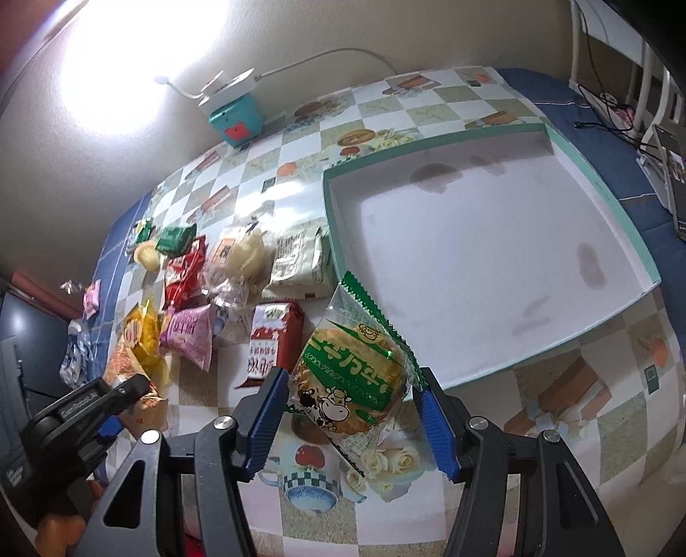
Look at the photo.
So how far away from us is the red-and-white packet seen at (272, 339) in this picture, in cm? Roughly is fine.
20 cm
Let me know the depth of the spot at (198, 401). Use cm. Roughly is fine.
23 cm
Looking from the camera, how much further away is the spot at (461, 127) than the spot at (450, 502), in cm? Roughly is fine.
13 cm
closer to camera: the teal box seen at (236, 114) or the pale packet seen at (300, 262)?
The pale packet
